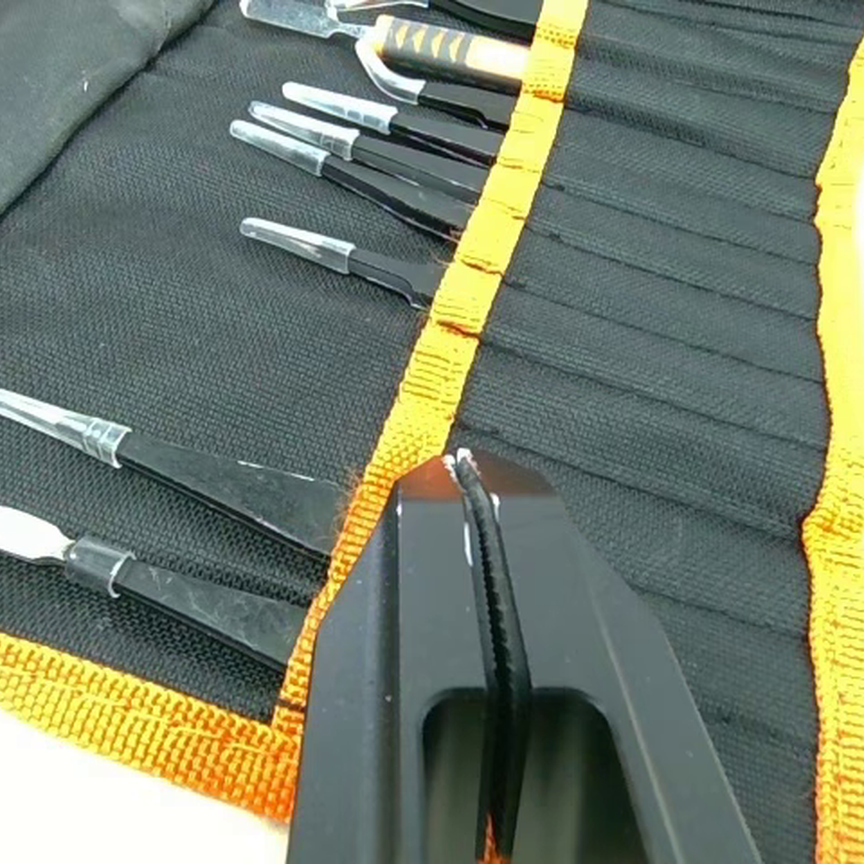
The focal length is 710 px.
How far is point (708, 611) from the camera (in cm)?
9.8
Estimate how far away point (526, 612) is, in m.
0.064
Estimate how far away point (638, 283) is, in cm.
13.0
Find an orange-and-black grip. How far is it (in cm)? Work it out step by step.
Pixel: (445, 53)
Edge pixels: (374, 39), (522, 69)
Size in the image = sqrt((522 - 374)**2 + (69 - 39)**2) = 151 px
Physical size ~ 3.4 cm
Distance from the camera = focal length * physical size / size in the image = 710 * 3.4 / 151 = 16.0 cm
